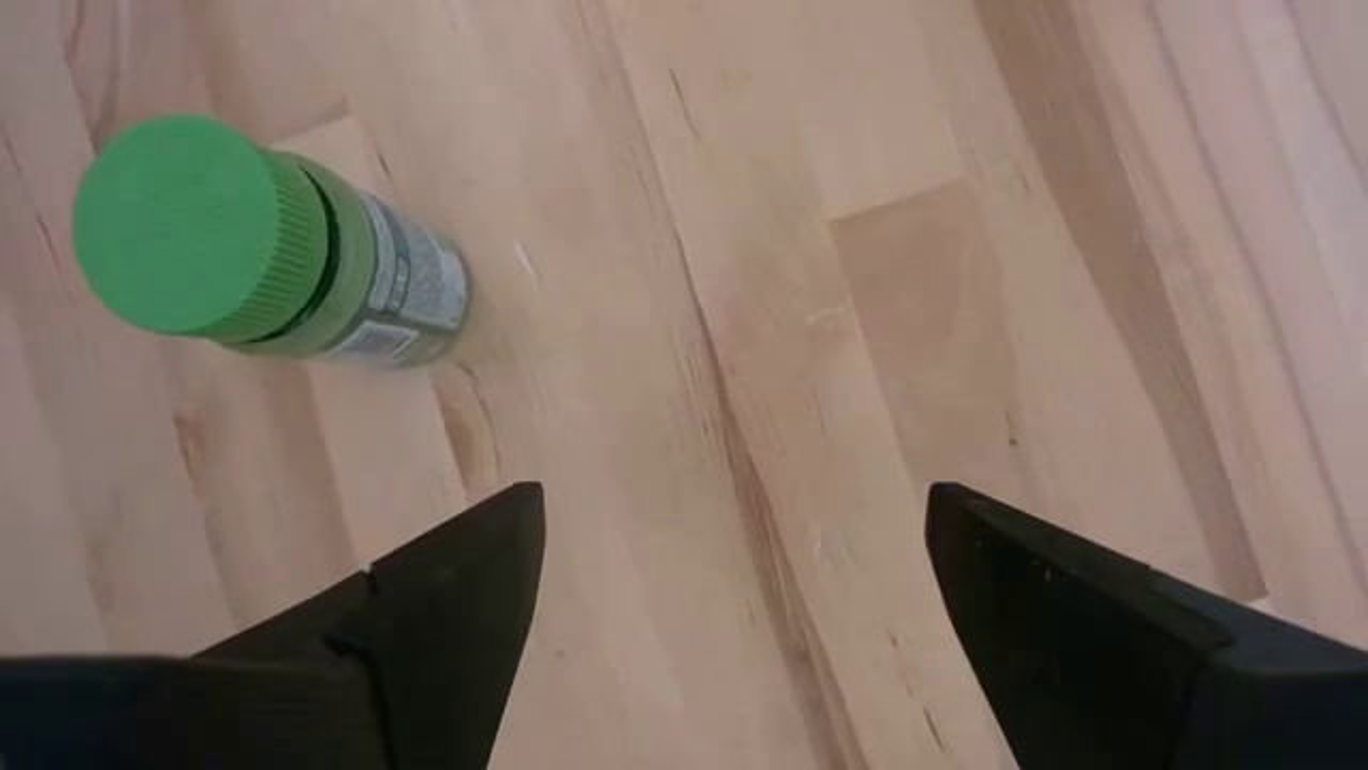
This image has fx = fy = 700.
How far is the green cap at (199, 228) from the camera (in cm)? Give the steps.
Physical span ≈ 4.2 cm
Edges: (184, 335), (216, 119)
Span in the image = sqrt((216 - 184)^2 + (335 - 119)^2) = 218 px
Depth = focal length * physical span / span in the image = 700 * 4.2 / 218 = 13.5 cm
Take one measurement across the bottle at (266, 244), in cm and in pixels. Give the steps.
Physical span ≈ 9.8 cm
Edges: (75, 197), (467, 295)
Span in the image = sqrt((467 - 75)^2 + (295 - 197)^2) = 404 px
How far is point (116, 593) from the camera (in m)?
0.230
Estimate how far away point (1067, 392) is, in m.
0.212
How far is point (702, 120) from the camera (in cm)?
22.2
